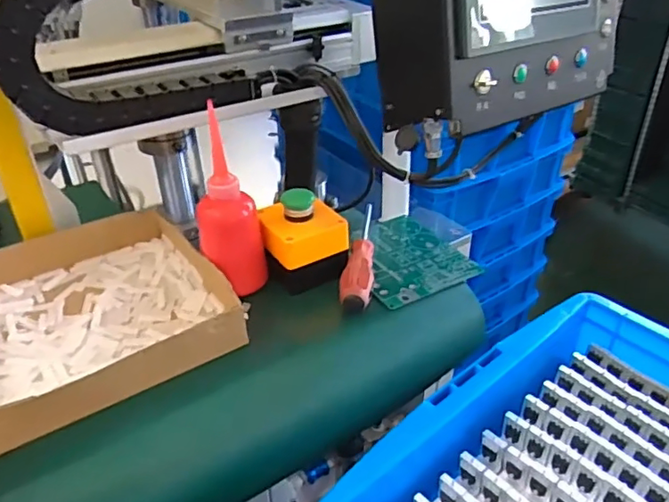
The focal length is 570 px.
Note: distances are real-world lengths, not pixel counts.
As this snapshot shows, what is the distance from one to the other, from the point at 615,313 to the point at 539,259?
770mm

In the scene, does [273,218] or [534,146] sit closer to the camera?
[273,218]

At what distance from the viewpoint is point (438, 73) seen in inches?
19.73

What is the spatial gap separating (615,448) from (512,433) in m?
0.10

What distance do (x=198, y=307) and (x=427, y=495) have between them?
277 millimetres

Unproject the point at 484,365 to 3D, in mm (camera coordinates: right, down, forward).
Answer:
(153, 117, 576)

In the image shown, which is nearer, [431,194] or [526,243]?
[431,194]

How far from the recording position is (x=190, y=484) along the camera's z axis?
0.47m

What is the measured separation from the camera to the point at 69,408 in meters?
0.44

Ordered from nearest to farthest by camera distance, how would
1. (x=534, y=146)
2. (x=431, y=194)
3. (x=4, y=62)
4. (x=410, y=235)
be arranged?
(x=4, y=62) < (x=410, y=235) < (x=431, y=194) < (x=534, y=146)

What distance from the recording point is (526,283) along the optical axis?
1.41 metres

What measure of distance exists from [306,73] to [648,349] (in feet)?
1.64

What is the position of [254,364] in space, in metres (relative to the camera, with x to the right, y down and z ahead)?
(-0.070, 0.100, 0.507)

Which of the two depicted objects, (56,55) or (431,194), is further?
(431,194)

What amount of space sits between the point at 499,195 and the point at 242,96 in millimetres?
683

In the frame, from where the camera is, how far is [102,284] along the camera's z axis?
0.60 metres

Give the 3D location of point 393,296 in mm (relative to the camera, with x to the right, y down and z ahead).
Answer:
(59, 46, 572)

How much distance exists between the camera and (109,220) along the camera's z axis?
2.122ft

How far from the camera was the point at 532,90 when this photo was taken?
0.56 metres

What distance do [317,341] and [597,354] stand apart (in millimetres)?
340

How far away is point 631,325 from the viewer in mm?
629

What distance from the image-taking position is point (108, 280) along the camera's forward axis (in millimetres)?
601

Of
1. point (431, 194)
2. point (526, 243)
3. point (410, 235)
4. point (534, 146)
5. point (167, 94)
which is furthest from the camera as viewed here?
point (526, 243)
